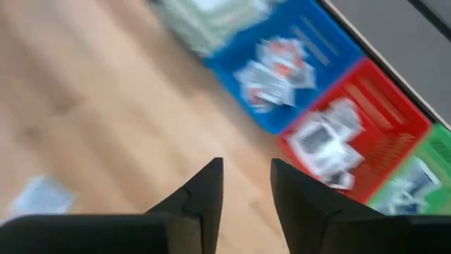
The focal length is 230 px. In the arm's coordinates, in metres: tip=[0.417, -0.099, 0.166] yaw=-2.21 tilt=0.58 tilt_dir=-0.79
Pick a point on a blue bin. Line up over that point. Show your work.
Blue bin: pixel (298, 13)
Where the gripper would land: (220, 173)
Offset right in the image ≈ 0.096 m
Offset up in the image ≈ 0.202 m
Image right, in the arm's axes = (cos(yaw), sin(yaw)) = (cos(-2.21), sin(-2.21)) = (-0.597, -0.803)
Image up, in the arm's axes = (-sin(yaw), cos(yaw)) = (0.803, -0.597)
Move = offset right × image right + offset up × image up = 0.096 × (-0.597, -0.803) + 0.202 × (0.803, -0.597) = (0.105, -0.198) m
Target = tip + move = (0.417, -0.099) + (0.105, -0.198) = (0.522, -0.297) m
Length of the move = √(0.105² + (-0.198)²) = 0.224 m
Lined up to begin with (within 0.02 m)? 0.224 ≥ 0.02, so no
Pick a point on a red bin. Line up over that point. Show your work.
Red bin: pixel (397, 125)
Where the gripper would land: (220, 173)
Offset right in the image ≈ 0.222 m
Offset up in the image ≈ 0.059 m
Image right, in the arm's axes = (cos(yaw), sin(yaw)) = (cos(-2.21), sin(-2.21)) = (-0.597, -0.803)
Image up, in the arm's axes = (-sin(yaw), cos(yaw)) = (0.803, -0.597)
Move = offset right × image right + offset up × image up = 0.222 × (-0.597, -0.803) + 0.059 × (0.803, -0.597) = (-0.085, -0.213) m
Target = tip + move = (0.417, -0.099) + (-0.085, -0.213) = (0.332, -0.312) m
Length of the move = √((-0.085)² + (-0.213)²) = 0.229 m
Lined up to begin with (within 0.02 m)? 0.229 ≥ 0.02, so no
